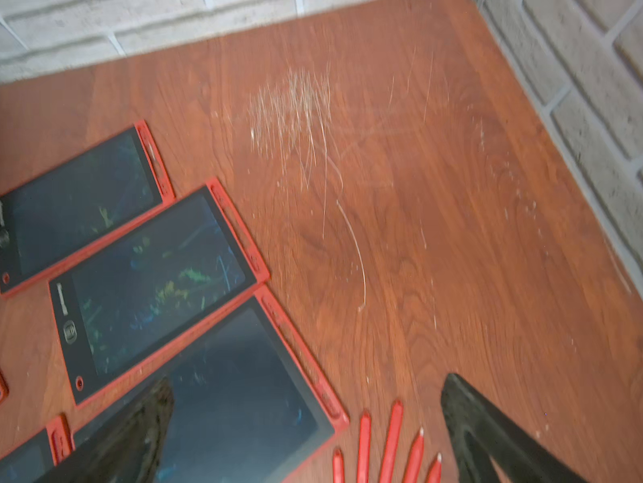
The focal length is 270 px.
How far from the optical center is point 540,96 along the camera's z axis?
0.332m

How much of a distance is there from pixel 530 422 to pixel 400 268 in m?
0.157

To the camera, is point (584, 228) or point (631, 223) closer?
point (631, 223)

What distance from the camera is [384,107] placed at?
0.351m

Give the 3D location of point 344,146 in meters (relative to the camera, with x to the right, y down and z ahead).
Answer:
(0.028, -0.110, 0.334)

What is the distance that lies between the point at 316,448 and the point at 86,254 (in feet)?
1.024

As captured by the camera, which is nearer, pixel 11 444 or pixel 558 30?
pixel 11 444

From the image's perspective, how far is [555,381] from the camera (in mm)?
248

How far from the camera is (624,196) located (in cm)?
26.6

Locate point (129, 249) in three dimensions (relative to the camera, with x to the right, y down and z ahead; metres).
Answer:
(-0.219, 0.008, 0.299)

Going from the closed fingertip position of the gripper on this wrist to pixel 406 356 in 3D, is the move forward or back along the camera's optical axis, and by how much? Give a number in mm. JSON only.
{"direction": "forward", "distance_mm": 160}

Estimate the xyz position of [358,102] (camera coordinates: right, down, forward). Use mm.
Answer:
(48, -170, 355)

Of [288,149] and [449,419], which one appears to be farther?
[288,149]

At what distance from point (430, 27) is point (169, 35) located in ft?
1.291

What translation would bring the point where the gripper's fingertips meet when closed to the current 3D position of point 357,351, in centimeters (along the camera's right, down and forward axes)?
(3.7, 4.8, 16.3)

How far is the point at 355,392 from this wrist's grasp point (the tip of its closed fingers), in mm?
175

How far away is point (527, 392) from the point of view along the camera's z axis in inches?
9.65

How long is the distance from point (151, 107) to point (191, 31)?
13.8 cm

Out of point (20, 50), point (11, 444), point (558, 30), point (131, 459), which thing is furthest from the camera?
point (20, 50)

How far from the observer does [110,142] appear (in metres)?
0.353

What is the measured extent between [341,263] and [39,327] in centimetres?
32.6

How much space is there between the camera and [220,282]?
28.4 cm

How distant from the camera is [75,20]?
0.373 metres

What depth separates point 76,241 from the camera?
0.305 meters

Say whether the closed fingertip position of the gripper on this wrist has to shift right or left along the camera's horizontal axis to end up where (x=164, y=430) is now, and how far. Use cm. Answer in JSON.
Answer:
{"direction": "left", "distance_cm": 5.0}

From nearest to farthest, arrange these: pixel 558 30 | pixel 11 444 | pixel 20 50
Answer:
pixel 11 444
pixel 558 30
pixel 20 50

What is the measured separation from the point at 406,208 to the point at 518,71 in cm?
23.8
